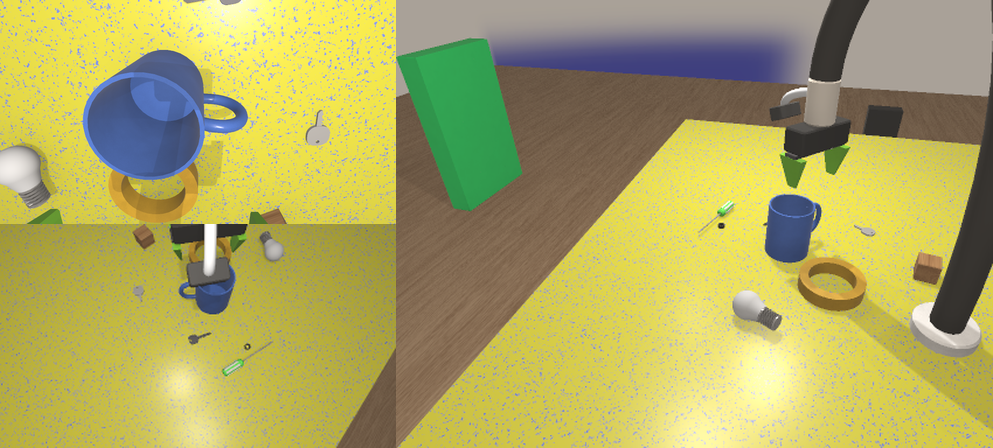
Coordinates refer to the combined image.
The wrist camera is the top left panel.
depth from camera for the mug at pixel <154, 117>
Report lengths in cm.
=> ~24.3 centimetres
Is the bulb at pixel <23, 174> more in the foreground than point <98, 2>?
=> nope
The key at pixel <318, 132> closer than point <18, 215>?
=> yep
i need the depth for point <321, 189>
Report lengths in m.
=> ~0.285 metres
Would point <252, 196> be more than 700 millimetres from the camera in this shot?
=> nope
